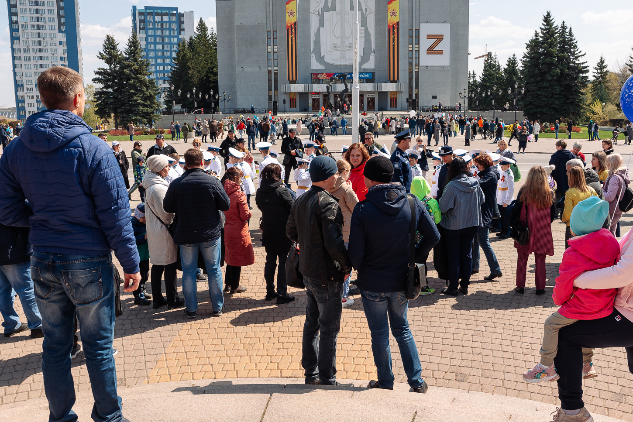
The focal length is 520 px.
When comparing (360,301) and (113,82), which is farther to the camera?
(113,82)

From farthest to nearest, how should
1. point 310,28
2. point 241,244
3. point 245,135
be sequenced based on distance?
point 310,28 → point 245,135 → point 241,244

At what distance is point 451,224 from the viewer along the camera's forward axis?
6584 millimetres

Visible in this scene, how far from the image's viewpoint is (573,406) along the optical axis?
3.09m

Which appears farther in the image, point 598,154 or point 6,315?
point 598,154

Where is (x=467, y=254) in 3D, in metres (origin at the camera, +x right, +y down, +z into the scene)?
(2.00, 0.57, 6.76)

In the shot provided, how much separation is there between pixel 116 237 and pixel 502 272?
243 inches

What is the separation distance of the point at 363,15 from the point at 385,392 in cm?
7005

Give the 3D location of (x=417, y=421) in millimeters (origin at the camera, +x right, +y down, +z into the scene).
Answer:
(659, 1365, 3379)

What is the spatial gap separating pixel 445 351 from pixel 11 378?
13.3 feet

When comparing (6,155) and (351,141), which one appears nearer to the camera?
(6,155)

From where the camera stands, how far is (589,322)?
9.73 feet

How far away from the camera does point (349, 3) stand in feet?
221

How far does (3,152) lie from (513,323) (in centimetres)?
512

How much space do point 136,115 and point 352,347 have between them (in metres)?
52.3

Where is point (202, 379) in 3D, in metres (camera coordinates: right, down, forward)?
(-0.99, 1.47, 4.58)

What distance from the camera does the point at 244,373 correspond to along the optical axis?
15.6 feet

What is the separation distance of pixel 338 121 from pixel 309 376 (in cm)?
4500

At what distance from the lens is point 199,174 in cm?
574

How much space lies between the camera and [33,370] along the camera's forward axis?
4903 mm

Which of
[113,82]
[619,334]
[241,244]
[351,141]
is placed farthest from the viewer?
[113,82]

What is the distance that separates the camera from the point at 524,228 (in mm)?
6509

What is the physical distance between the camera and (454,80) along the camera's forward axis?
69568mm
